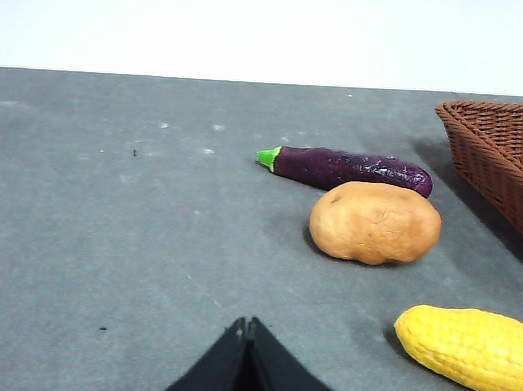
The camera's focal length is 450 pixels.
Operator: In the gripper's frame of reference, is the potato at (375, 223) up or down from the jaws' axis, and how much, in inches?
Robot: For the arm to point straight at the potato at (375, 223), its up/down shift in the gripper's own frame is 1.1 inches down.
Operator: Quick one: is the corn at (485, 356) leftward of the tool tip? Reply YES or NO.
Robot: NO
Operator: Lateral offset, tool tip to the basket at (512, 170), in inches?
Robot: Laterally, the basket at (512, 170) lies away from the gripper tips by 8.5 inches right.
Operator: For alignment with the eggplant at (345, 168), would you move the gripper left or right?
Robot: With respect to the fingers, the eggplant at (345, 168) is located on the right.
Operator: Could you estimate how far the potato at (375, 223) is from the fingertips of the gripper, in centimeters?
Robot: Measured at the fingertips, my distance to the potato at (375, 223) is 21.0 centimeters.
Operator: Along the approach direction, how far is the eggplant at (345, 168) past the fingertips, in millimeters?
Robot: The forward distance from the fingertips along the gripper's pointing direction to the eggplant at (345, 168) is 303 millimeters.
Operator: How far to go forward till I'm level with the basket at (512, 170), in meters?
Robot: In the gripper's forward direction, the gap from the tips to the basket at (512, 170) measures 0.255 meters.
